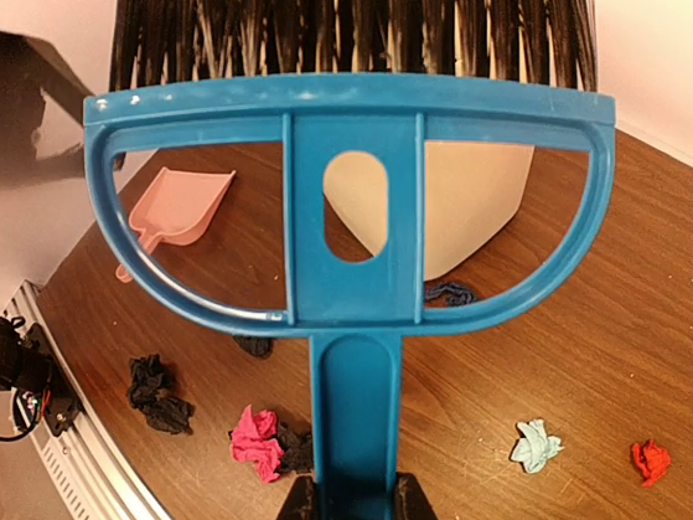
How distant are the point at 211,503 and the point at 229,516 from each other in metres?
0.03

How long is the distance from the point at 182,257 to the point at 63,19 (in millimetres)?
420

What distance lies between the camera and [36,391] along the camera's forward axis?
465 mm

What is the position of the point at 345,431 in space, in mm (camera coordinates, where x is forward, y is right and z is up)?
(85, 0, -36)

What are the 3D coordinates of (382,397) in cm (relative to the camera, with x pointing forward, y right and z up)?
(8.3, 0.7, -2.8)

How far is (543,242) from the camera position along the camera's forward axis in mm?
418

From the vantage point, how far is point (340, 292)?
0.08 m

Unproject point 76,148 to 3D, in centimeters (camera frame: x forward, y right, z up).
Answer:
(56.9, -43.7, 18.3)

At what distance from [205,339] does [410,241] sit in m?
0.44

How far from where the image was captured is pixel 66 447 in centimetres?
43.8

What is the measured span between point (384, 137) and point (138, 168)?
27.56 inches

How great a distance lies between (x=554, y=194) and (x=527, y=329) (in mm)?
168

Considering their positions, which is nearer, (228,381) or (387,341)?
(387,341)

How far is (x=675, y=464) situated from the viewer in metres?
0.28

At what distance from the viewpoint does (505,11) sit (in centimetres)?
6.9

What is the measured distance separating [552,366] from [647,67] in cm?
38.6

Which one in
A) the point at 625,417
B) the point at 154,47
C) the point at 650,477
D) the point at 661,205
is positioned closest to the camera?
the point at 154,47

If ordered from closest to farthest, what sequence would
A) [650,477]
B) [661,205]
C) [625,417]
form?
[650,477] < [625,417] < [661,205]

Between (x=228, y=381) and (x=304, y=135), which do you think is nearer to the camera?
(x=304, y=135)

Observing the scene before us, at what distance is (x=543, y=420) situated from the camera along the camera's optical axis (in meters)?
0.34

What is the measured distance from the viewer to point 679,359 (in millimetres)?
322

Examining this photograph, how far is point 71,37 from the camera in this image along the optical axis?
48.4cm

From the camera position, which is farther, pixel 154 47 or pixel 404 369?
pixel 404 369
